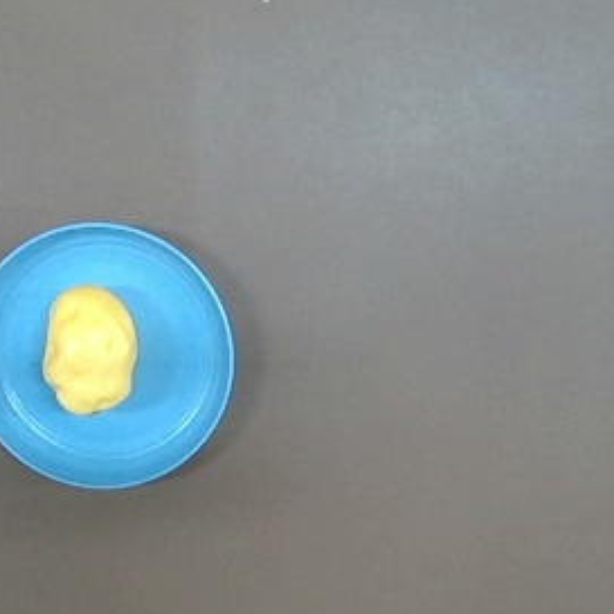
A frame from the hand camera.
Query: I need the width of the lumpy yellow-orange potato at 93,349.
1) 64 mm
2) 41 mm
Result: 1) 64 mm
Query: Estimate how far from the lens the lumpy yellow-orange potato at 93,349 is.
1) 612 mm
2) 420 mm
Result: 1) 612 mm
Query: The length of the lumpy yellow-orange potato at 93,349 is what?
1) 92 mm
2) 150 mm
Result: 1) 92 mm
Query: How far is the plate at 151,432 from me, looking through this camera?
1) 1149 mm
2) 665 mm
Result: 2) 665 mm
